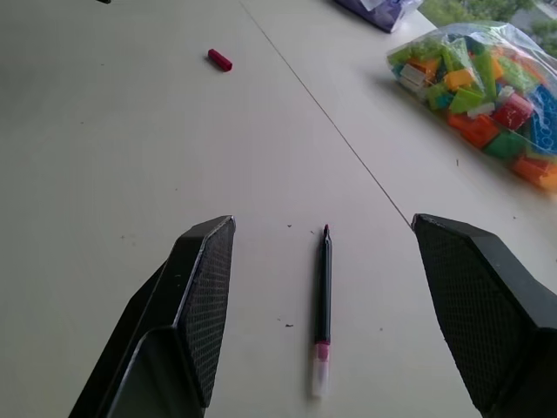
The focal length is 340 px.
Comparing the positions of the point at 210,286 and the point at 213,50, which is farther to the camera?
the point at 213,50

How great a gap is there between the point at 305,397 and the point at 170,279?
17.9 centimetres

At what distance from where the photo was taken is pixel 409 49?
0.438 meters

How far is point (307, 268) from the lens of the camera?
0.266 metres

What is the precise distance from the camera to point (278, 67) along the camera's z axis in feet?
1.409

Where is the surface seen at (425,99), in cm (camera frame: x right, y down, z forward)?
(20.1, -14.5, 45.3)

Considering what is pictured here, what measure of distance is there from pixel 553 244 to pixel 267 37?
0.439 m

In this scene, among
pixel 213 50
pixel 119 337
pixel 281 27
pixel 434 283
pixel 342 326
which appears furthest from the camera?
pixel 281 27

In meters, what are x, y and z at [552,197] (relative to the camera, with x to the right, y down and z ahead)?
(0.366, -0.015, 0.446)

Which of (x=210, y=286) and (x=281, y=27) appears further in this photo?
(x=281, y=27)

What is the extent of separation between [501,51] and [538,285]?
456 mm

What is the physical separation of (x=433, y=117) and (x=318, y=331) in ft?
1.274

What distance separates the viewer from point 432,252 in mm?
92

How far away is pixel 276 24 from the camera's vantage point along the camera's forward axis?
0.500 metres

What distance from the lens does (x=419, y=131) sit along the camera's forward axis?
452 millimetres

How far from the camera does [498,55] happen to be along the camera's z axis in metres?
0.406

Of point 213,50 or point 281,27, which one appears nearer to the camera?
point 213,50

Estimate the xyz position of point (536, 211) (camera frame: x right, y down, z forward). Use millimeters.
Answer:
(327, 3, 422)

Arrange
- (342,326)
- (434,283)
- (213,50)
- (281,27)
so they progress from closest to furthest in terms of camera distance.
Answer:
(434,283) < (342,326) < (213,50) < (281,27)

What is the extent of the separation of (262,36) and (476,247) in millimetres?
465

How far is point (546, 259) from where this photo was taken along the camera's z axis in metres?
0.370

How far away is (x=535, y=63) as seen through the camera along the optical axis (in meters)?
0.398

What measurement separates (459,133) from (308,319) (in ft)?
1.220
